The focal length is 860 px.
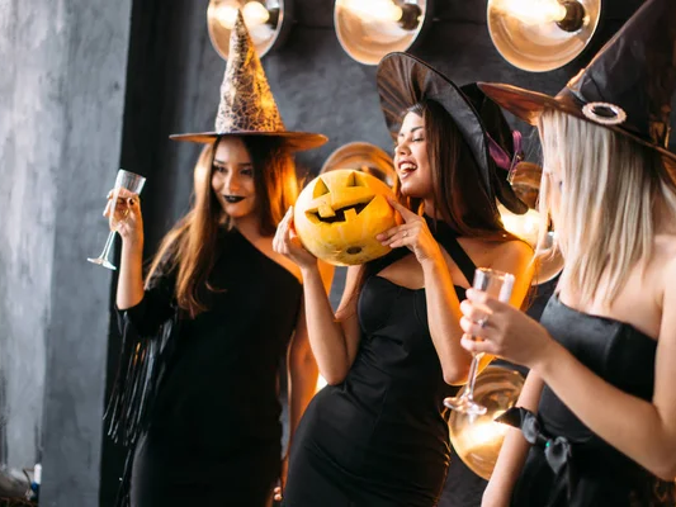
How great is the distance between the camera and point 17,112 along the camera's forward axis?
5073 mm

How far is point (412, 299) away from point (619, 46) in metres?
0.95

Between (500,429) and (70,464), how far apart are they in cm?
231

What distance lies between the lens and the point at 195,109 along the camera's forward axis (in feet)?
14.0

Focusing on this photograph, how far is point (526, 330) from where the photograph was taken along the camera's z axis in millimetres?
1674

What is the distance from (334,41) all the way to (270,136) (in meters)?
0.88

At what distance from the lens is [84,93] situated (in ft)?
13.8

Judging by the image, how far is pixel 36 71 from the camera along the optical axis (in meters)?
4.99

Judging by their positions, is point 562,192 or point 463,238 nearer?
point 562,192

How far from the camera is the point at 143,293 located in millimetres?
3195

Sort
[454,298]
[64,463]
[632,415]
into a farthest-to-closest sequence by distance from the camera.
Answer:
[64,463], [454,298], [632,415]

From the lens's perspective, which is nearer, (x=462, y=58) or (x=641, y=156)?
(x=641, y=156)

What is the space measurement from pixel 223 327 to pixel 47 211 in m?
2.35

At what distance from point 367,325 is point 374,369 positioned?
13 centimetres

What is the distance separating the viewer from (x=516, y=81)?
3246 millimetres

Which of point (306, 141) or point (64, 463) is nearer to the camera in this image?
point (306, 141)

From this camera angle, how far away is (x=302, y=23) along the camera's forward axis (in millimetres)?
3896

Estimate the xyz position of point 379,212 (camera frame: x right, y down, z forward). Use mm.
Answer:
(114, -113, 2339)

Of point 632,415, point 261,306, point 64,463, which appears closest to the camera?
point 632,415

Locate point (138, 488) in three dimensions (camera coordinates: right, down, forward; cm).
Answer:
(-71, 84, 308)

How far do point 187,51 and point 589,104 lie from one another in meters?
2.92

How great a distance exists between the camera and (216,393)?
10.1ft

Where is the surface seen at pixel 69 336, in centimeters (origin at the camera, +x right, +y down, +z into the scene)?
(-134, 42, 429)
